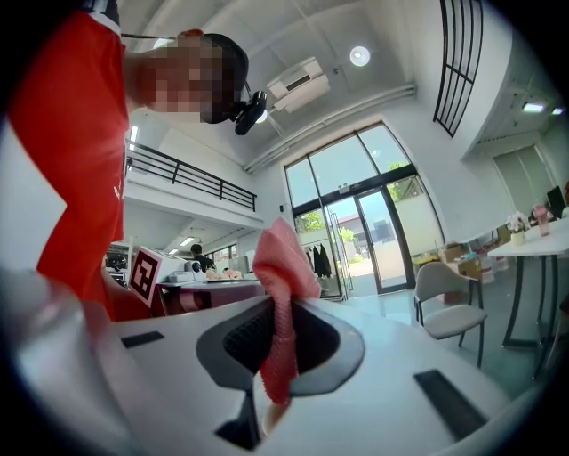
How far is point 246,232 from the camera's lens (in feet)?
14.986

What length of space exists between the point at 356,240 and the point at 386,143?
282.1cm

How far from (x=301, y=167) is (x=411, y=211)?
3321 mm

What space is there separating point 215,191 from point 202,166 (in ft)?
2.727

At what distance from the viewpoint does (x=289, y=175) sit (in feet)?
14.280

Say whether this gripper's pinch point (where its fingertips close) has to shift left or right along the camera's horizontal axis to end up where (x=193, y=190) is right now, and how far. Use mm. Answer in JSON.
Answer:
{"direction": "left", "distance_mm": 2181}

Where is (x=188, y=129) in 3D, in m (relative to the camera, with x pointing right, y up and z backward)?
(-2.844, 2.908, -2.835)

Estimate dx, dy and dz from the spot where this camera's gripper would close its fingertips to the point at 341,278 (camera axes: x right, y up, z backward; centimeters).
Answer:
(137.2, -113.4, -295.9)

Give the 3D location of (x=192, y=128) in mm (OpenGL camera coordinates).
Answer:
(-2744, 2964, -2903)

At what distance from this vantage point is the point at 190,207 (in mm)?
2570

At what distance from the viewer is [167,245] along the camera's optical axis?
4341 millimetres

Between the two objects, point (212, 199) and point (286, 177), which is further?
point (286, 177)

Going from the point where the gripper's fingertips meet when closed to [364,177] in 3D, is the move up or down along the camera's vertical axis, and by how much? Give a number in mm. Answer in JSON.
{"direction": "up", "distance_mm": 1400}

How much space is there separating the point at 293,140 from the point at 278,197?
184.5 cm

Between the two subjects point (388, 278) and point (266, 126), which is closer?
point (388, 278)

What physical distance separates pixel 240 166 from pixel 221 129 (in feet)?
4.633

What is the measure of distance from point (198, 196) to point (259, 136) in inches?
125.38

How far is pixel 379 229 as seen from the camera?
107.31 inches

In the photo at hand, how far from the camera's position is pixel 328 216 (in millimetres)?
3455

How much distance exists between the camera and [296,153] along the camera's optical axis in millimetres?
3955

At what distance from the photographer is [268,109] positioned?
121.67 inches

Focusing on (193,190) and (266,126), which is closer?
(193,190)

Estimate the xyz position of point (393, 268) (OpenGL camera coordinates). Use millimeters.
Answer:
(2348, -843, -2433)

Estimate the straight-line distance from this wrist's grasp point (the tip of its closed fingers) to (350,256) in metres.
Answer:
3.394

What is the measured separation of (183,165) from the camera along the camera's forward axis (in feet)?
8.676
